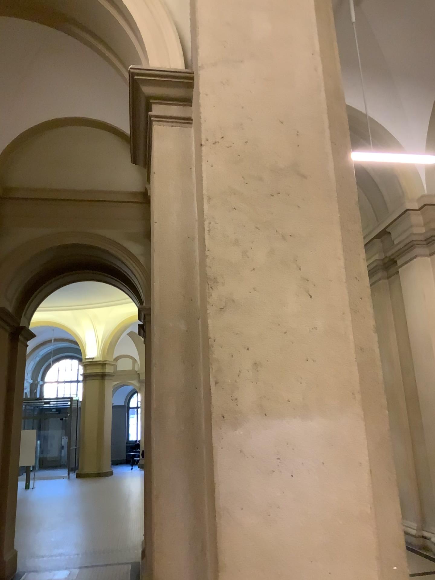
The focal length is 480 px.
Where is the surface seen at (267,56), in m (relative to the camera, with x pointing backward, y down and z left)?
(-2.05, -0.97, -0.22)

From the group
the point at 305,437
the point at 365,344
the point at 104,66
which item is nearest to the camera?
the point at 305,437

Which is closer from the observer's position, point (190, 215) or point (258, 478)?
point (258, 478)

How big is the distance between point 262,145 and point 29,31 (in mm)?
1788

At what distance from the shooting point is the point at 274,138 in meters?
1.94

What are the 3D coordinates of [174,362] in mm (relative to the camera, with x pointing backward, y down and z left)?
(-1817, 296, 158)

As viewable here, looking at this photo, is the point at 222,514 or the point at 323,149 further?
the point at 323,149

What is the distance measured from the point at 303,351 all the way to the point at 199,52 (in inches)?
53.2

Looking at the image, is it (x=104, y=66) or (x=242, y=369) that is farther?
(x=104, y=66)

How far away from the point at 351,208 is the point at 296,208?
33 cm

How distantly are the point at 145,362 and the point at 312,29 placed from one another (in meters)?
1.63

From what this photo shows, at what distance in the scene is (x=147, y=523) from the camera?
1704 mm

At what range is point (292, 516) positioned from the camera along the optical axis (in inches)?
60.6

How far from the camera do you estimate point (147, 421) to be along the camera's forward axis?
68.9 inches

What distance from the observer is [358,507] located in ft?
5.17

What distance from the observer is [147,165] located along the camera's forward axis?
203 centimetres

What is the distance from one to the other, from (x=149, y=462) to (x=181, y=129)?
137 centimetres

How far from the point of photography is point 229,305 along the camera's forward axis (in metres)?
1.71

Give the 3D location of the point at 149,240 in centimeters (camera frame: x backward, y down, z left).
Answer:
(-194, -18, 27)

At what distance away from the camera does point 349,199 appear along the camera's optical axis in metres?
2.05

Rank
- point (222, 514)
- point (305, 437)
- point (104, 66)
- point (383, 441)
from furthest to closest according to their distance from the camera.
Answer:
point (104, 66), point (383, 441), point (305, 437), point (222, 514)

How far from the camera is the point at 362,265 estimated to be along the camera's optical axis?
2090mm

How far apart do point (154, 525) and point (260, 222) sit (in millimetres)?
1154
